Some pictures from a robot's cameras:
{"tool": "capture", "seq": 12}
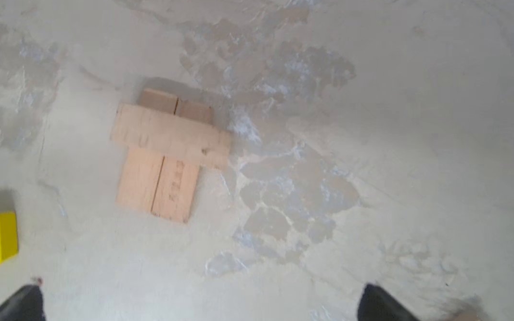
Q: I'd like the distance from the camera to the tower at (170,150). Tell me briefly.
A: The depth is 0.197 meters.
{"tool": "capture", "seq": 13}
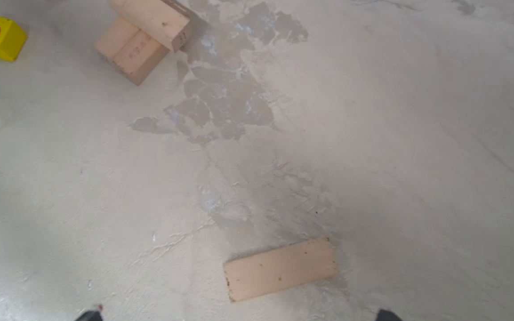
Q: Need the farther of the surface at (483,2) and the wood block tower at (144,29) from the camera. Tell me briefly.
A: The more distant is the surface at (483,2).
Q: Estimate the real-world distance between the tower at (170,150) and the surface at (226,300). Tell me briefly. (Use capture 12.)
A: 0.104 meters
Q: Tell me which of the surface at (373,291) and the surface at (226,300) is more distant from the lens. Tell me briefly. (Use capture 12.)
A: The surface at (226,300) is the more distant one.
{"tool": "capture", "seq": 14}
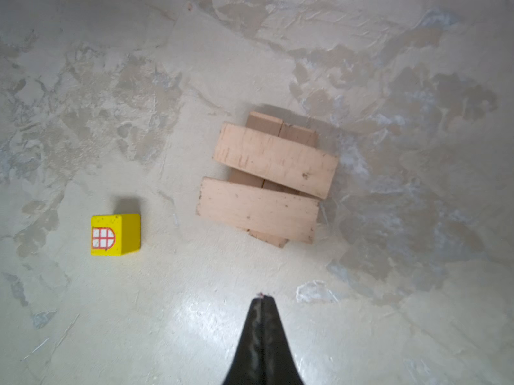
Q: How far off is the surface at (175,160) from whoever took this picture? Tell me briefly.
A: The depth is 0.179 meters.
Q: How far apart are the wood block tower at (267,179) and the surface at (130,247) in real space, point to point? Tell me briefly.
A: 0.119 meters
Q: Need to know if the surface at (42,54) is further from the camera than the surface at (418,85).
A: Yep
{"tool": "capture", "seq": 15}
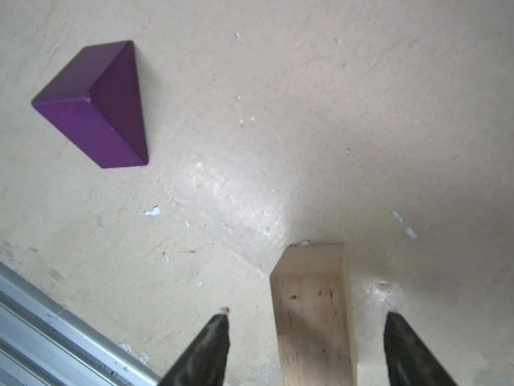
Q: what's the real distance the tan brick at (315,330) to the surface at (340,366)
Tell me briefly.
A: 0.017 meters
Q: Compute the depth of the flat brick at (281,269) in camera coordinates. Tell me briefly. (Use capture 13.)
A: Close to 0.201 meters.
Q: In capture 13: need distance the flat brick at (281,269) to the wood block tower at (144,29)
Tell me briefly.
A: approx 0.211 meters
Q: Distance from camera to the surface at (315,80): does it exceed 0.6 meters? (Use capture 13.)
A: Nope
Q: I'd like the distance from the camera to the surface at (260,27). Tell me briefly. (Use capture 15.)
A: 0.124 meters, roughly.
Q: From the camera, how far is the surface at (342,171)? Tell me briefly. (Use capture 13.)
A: Estimated at 0.240 meters.
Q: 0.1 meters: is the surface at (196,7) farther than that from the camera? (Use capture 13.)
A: Yep
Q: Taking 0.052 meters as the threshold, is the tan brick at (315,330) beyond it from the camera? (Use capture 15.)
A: Yep
